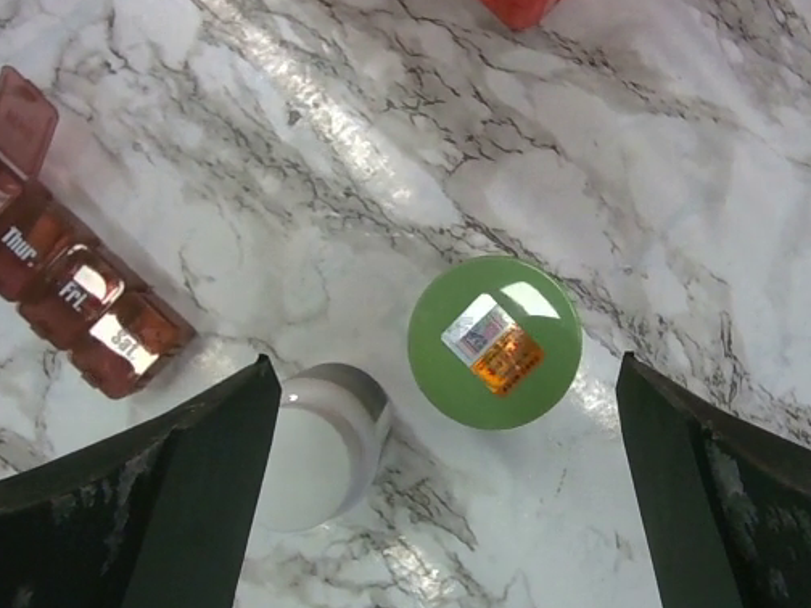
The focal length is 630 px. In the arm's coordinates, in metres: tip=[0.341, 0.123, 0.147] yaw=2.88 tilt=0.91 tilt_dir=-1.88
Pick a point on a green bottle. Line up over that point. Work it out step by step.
Green bottle: pixel (494, 345)
Spot straight below the gripper: (443, 368)
Error right in the image ≈ 0.014 m
Error up in the image ≈ 0.007 m
Image right, in the arm's axes = (cos(yaw), sin(yaw)) = (cos(2.88), sin(2.88)) = (-0.966, 0.259)
Image up, in the arm's axes = (-sin(yaw), cos(yaw)) = (-0.259, -0.966)
Move = error right * image right + error up * image up = 0.014 * (-0.966, 0.259) + 0.007 * (-0.259, -0.966) = (-0.015, -0.003) m
Goal = tip + move = (0.341, 0.123) + (-0.015, -0.003) = (0.326, 0.120) m
Distance to move = sqrt((-0.015)^2 + (-0.003)^2) = 0.015 m
Lined up before moving (within 0.02 m)? 0.015 < 0.02, so yes
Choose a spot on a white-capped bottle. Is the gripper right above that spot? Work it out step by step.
White-capped bottle: pixel (325, 444)
Spot straight below the gripper: (443, 368)
Error right in the image ≈ -0.037 m
Error up in the image ≈ -0.024 m
Image right, in the arm's axes = (cos(yaw), sin(yaw)) = (cos(2.88), sin(2.88)) = (-0.966, 0.259)
Image up, in the arm's axes = (-sin(yaw), cos(yaw)) = (-0.259, -0.966)
Move = error right * image right + error up * image up = -0.037 * (-0.966, 0.259) + (-0.024) * (-0.259, -0.966) = (0.042, 0.014) m
Goal = tip + move = (0.341, 0.123) + (0.042, 0.014) = (0.383, 0.137) m
Distance to move = sqrt(0.042^2 + 0.014^2) = 0.044 m
Lined up (within 0.02 m)? 0.044 >= 0.02, so no
